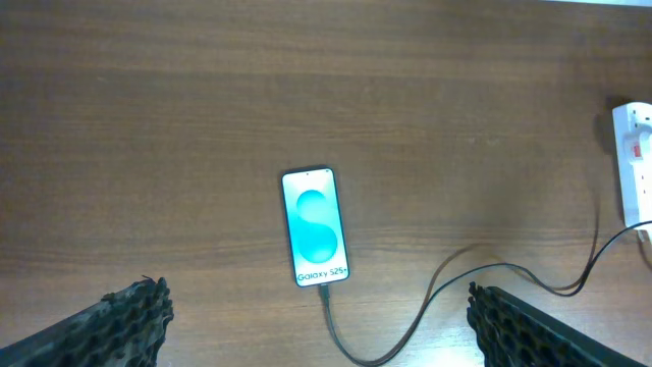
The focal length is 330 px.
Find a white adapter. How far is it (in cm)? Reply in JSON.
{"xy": [633, 115], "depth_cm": 53.8}
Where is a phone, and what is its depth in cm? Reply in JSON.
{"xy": [318, 245], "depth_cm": 46.1}
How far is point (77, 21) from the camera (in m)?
0.461
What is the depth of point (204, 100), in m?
0.472
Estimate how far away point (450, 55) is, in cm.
53.4
